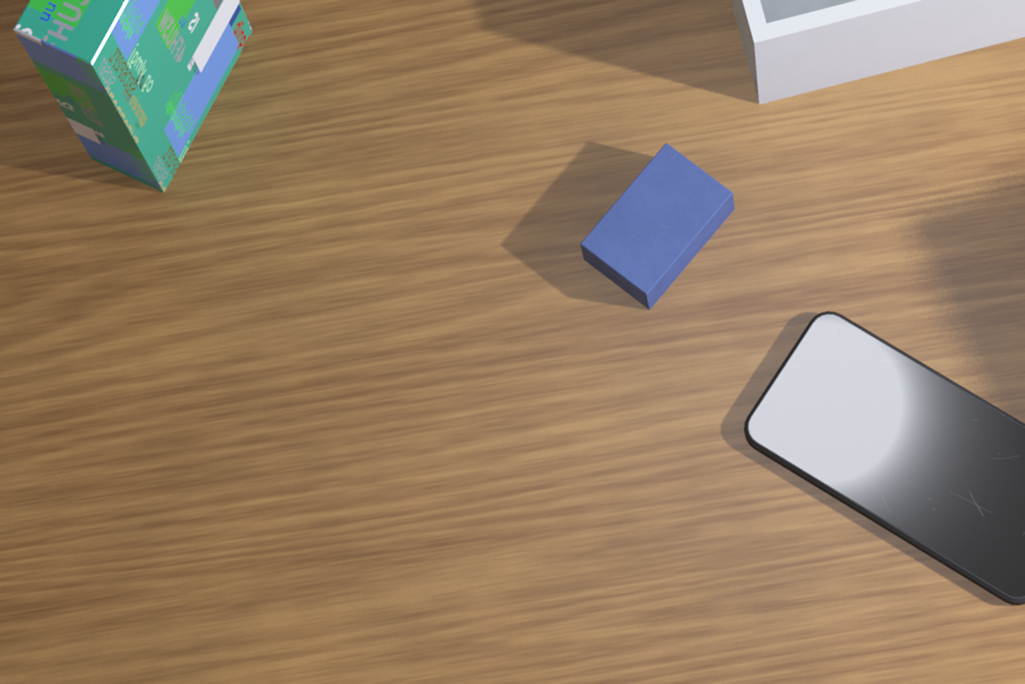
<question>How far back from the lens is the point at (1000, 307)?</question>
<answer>5.2 feet</answer>
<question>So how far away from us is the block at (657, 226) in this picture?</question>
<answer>5.2 feet</answer>
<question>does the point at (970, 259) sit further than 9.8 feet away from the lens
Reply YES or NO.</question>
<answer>NO</answer>
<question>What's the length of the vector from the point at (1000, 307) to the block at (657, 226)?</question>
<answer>0.5 feet</answer>
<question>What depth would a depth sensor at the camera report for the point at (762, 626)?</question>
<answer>5.1 feet</answer>
